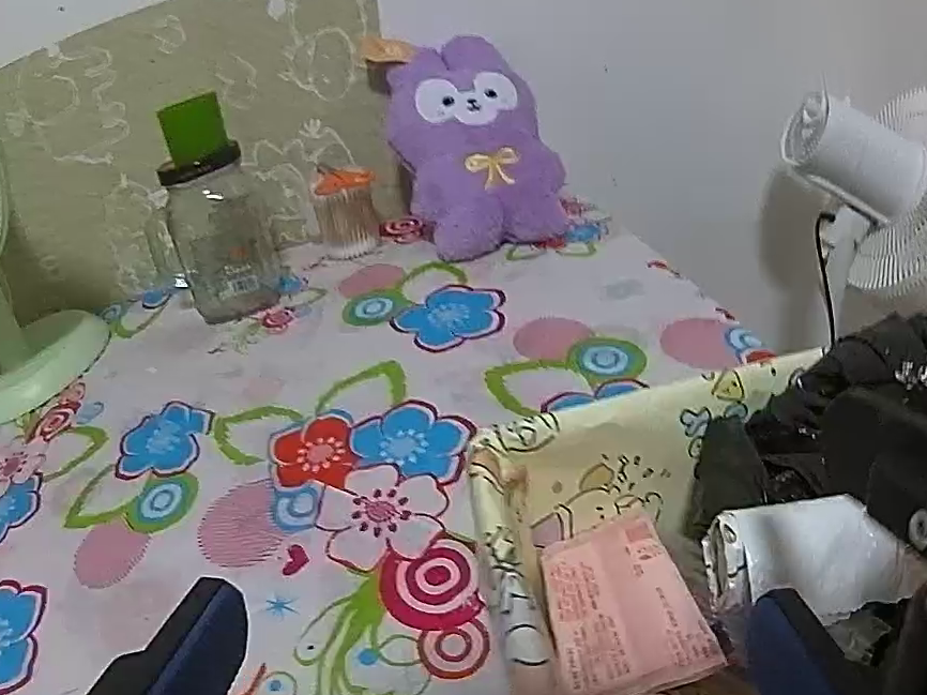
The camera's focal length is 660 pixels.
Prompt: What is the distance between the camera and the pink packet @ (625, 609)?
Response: I'd estimate 0.170 m.

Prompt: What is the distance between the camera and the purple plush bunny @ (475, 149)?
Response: I'd estimate 0.529 m.

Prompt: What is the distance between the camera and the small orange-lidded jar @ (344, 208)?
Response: I'd estimate 0.569 m.

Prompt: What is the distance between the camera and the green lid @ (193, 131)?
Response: I'd estimate 0.450 m.

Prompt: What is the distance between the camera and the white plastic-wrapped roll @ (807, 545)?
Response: I'd estimate 0.154 m.

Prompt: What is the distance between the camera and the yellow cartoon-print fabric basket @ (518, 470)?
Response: I'd estimate 0.205 m.

